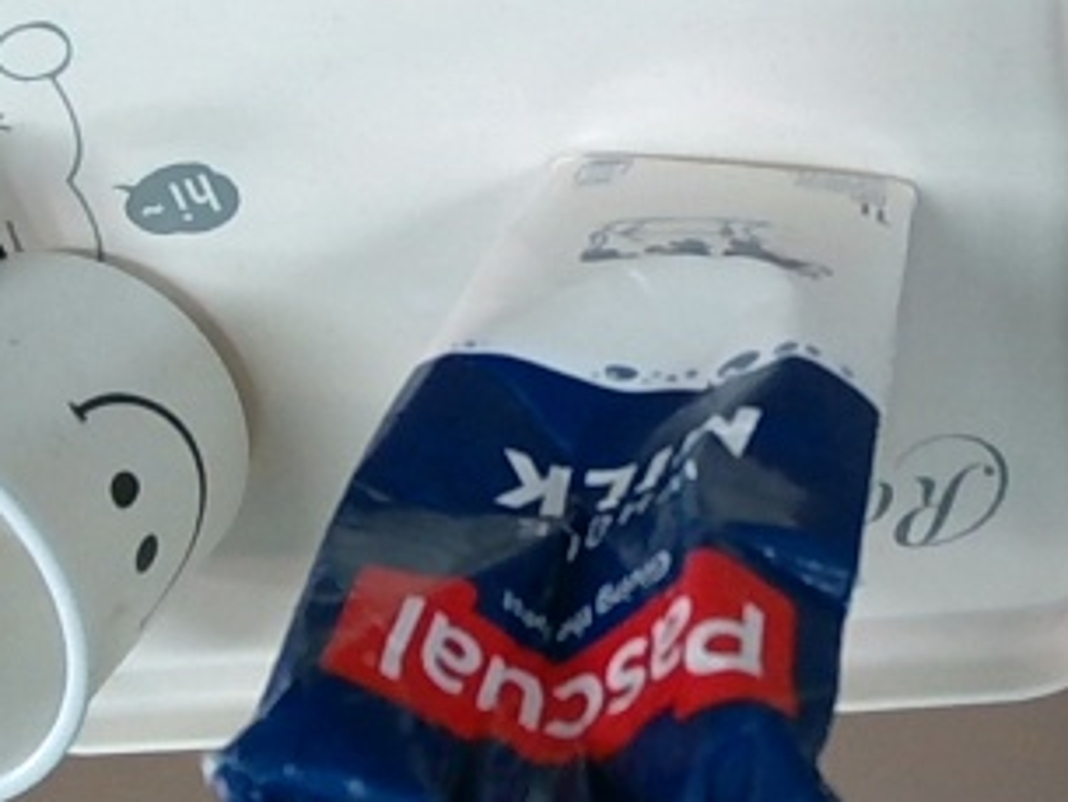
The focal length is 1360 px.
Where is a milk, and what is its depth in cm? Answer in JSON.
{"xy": [576, 649], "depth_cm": 13.4}
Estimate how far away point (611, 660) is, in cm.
13.0
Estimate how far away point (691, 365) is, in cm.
17.8
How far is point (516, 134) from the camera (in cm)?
28.2
